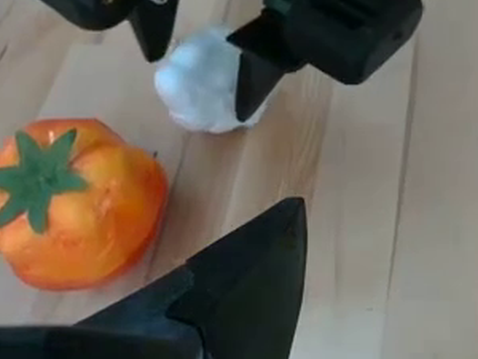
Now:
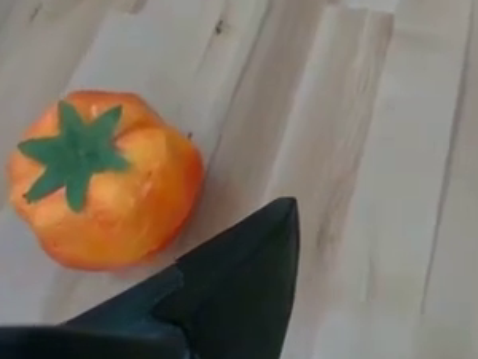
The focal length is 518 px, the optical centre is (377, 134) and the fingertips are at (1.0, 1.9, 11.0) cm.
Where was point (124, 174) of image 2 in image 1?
[82, 193]
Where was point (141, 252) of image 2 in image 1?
[108, 268]
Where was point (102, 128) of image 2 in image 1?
[59, 152]
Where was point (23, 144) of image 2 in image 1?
out of view
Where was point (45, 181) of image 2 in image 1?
[8, 208]
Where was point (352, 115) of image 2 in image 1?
[309, 118]
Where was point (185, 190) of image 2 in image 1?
[148, 204]
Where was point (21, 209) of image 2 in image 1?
out of view
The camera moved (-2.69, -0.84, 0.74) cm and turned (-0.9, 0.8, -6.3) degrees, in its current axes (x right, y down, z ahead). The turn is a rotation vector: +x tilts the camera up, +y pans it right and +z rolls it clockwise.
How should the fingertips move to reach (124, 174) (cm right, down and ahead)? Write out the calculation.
Match in image 1: (82, 193)
Lens distortion: small
With the camera's turn undone = (82, 193) rotated by (0.9, -0.8, 6.3) degrees = (68, 152)
Disparity in x = 68 - 124 = -56 px
Pixels from centre = 68 - 377 = -309 px
Depth = (focal length * move right - pixels from centre * move ahead) / disparity = (518 * (-2.69) - (-309) * 0.74) / (-56) = (-1393.42 - (-228.66)) / (-56) = -1164.76 / (-56) = 20.8 cm
Right of the camera = (x - centre x) * depth / focal length = (124 - 377) * 20.8 / 518 = -10.2 cm
Down from the camera = (y - centre y) * depth / focal length = (174 - 134) * 20.8 / 518 = 1.6 cm
Offset = (right, down, depth) - fingertips = (-10.2, 1.6, 20.8) - (1.0, 1.9, 11.0) = (-11.2, -0.3, 9.8) cm
Is that point where the fingertips would close? no
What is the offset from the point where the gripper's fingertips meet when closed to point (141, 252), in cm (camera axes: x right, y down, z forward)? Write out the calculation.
Match in image 1: (108, 268)
Lens distortion: small
With the camera's turn undone = (108, 268) rotated by (0.9, -0.8, 6.3) degrees = (87, 230)
Disparity in x = 87 - 141 = -54 px
Pixels from centre = 87 - 377 = -290 px
Depth = (focal length * move right - pixels from centre * move ahead) / disparity = (518 * (-2.69) - (-290) * 0.74) / (-54) = (-1393.42 - (-214.6)) / (-54) = -1178.82 / (-54) = 21.8 cm
Right of the camera = (x - centre x) * depth / focal length = (141 - 377) * 21.8 / 518 = -9.9 cm
Down from the camera = (y - centre y) * depth / focal length = (252 - 134) * 21.8 / 518 = 5.0 cm
Offset = (right, down, depth) - fingertips = (-9.9, 5.0, 21.8) - (1.0, 1.9, 11.0) = (-10.9, 3.1, 10.8) cm
Is that point where the fingertips would close? no
